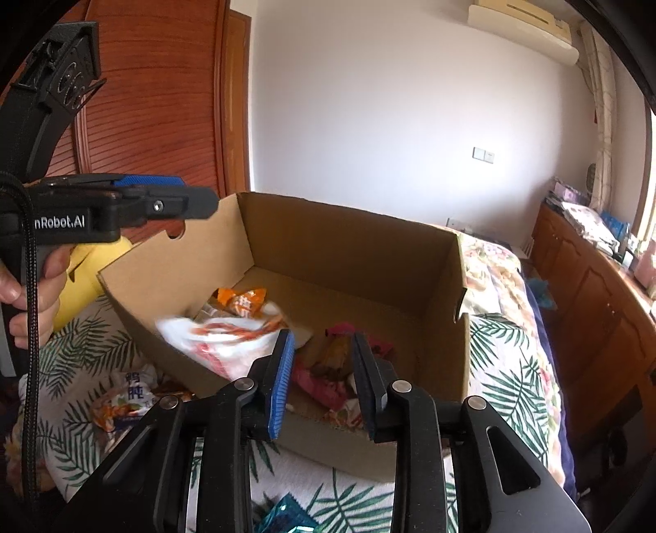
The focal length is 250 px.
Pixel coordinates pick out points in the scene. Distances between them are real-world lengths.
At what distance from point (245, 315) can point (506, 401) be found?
32.6 centimetres

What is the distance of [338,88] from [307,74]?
0.920 ft

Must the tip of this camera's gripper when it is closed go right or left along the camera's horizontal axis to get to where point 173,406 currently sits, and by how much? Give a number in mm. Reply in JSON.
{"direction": "left", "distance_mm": 48}

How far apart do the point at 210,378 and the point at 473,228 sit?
207.8cm

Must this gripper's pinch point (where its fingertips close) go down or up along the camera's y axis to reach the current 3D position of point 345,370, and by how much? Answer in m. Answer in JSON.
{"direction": "down", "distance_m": 0.055}

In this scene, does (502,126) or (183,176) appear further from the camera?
(502,126)

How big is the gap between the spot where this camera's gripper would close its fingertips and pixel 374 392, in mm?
57

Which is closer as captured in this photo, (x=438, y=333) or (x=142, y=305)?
(x=438, y=333)

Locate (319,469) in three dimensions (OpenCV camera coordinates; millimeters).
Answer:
(-2, 164, 164)

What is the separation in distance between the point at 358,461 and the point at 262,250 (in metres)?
0.316

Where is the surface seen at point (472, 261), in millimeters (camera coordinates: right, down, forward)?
(644, -45, 942)

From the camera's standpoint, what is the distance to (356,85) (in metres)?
1.470

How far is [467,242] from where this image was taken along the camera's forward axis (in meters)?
1.063

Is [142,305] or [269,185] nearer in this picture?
[142,305]

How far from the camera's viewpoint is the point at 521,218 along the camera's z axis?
4.895 feet

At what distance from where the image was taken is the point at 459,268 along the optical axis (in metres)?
0.202

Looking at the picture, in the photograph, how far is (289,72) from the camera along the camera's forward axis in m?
1.549

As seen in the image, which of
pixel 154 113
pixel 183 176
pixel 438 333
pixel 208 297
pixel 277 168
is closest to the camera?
pixel 438 333

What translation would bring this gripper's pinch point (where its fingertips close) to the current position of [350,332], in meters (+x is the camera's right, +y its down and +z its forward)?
(0.031, 0.030, 0.143)

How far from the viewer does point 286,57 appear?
147.1 centimetres

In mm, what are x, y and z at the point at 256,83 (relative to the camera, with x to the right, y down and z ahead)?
(-552, -1615, 1669)

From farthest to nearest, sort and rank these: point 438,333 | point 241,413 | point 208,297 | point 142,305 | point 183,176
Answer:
point 183,176 → point 208,297 → point 142,305 → point 438,333 → point 241,413

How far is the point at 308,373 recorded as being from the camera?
0.747 feet

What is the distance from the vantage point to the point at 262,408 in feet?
0.229

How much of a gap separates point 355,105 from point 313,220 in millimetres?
1724

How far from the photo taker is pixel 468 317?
0.146 metres

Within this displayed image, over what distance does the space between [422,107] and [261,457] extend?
1.956 meters
